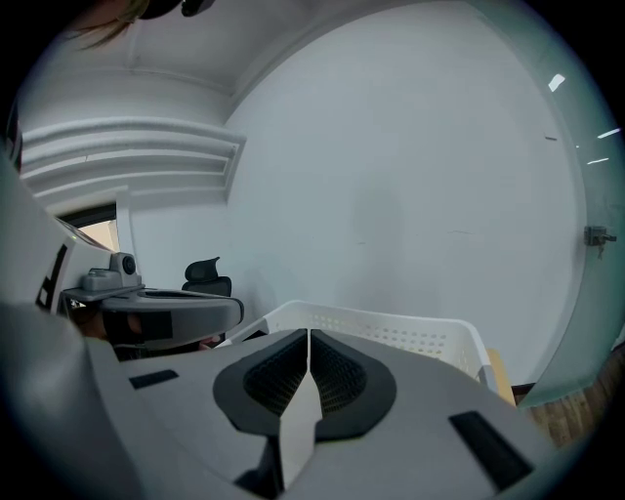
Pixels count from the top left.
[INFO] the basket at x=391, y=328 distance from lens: 226 millimetres
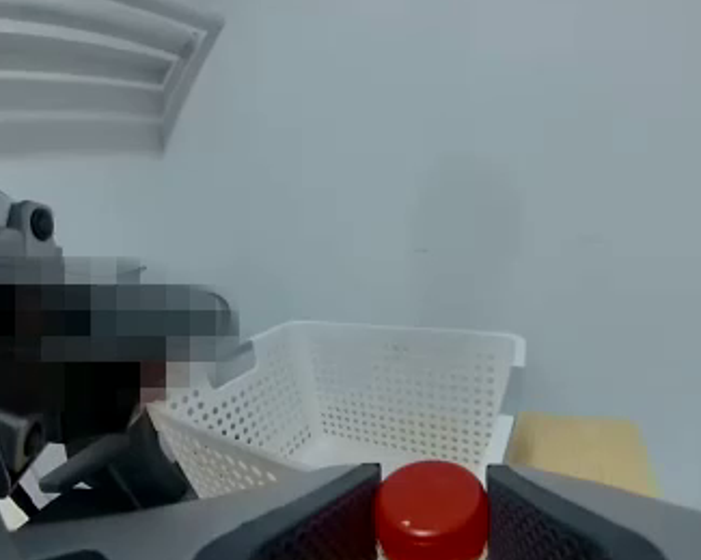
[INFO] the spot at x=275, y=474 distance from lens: 214 millimetres
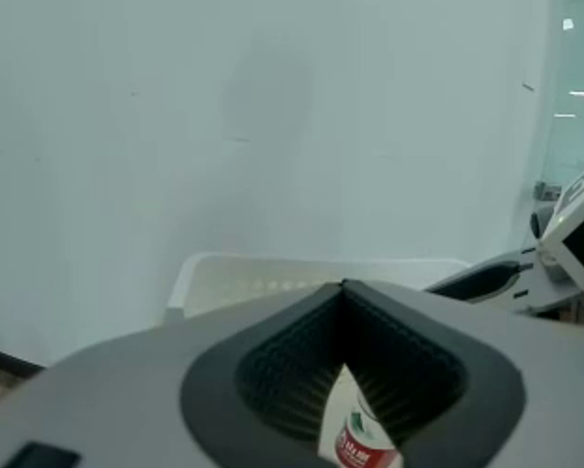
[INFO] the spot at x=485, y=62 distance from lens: 712 millimetres
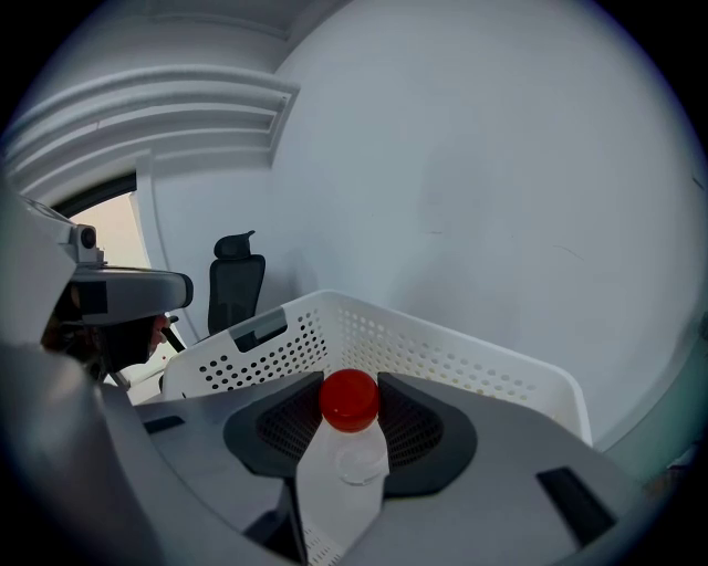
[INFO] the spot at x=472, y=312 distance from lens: 547 millimetres
